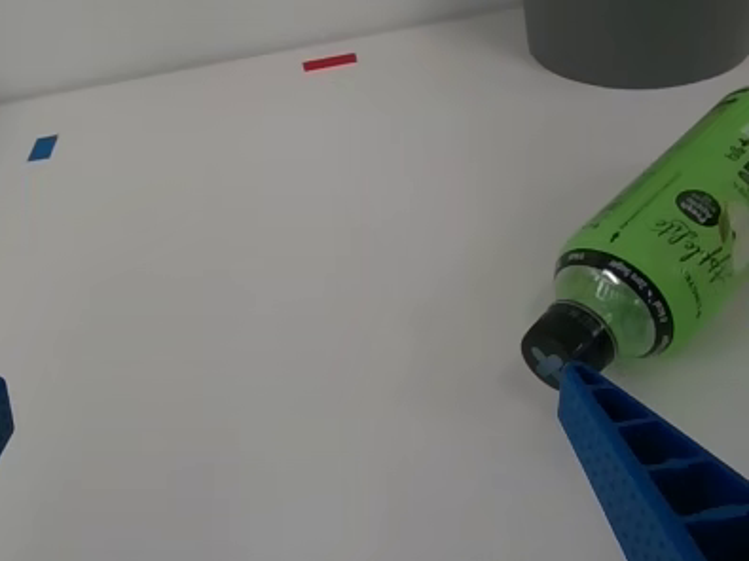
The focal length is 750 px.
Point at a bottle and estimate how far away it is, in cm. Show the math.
Location: (672, 235)
Opposite edges: (613, 200), (715, 312)
Size in pixels = sqrt((715 - 613)**2 + (312 - 200)**2) = 151 px
Actual size ~ 6.1 cm
Depth = focal length * actual size / size in pixels = 750 * 6.1 / 151 = 30.3 cm
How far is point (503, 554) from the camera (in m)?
0.268
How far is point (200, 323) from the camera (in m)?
0.401
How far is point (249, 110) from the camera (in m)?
0.596
